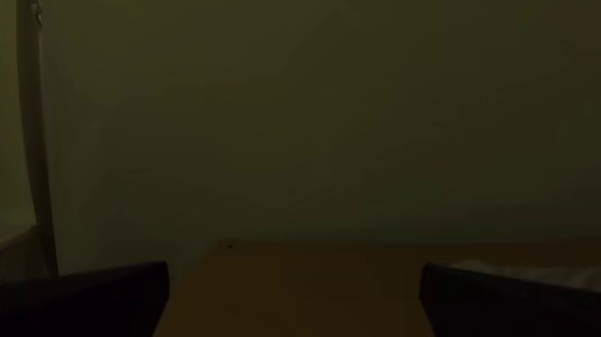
Judging by eye, the spot at 249,26 is 55.6 cm from the camera.
Checking the spot at 288,314 against the spot at 356,73, the farther from the camera turns out to be the spot at 356,73.
The 3D distance between the spot at 288,314 and the spot at 228,106 comes to 31.5 cm.
The image puts the spot at 480,289 at a depth of 7.8 cm.
The z-distance from the camera to the spot at 226,195 is 61.0 cm.
The distance from the camera to the spot at 45,268 is 71.8 cm.
The spot at 228,106 is at a depth of 58.3 cm.
